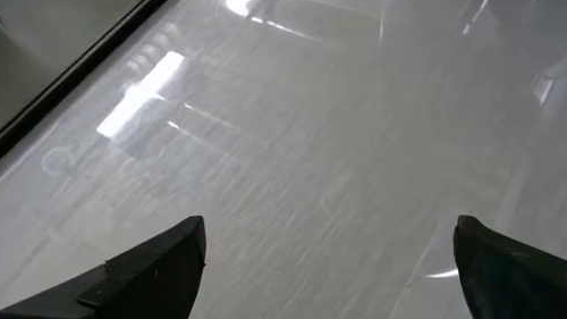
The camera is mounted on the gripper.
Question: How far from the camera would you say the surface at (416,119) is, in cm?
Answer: Approximately 33.1cm.

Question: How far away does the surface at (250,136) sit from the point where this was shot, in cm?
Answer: Looks like 36.9cm.

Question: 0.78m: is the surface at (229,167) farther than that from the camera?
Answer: No.

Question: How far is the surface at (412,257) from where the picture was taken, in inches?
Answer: 10.6in from the camera.

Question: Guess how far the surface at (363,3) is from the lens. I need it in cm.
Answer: That's 43.3cm.

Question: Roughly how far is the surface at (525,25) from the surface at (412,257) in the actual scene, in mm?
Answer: I'd say 266mm.

